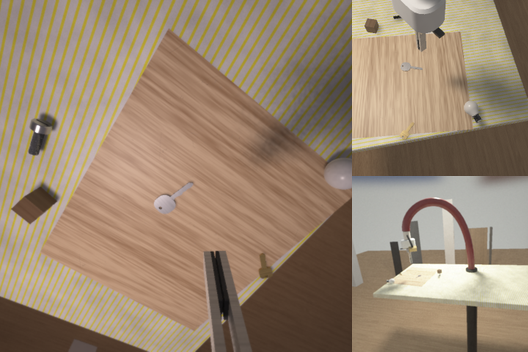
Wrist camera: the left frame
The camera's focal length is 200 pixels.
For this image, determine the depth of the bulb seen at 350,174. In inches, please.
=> Around 7.6 inches.
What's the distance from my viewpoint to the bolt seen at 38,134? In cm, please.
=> Around 22.2 centimetres.
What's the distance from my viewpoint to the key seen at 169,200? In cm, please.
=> Around 25.1 centimetres.
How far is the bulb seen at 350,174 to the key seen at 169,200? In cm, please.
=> Around 19.1 centimetres.
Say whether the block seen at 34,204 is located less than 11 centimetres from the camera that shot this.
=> No.
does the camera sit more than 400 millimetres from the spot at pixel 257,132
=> No.
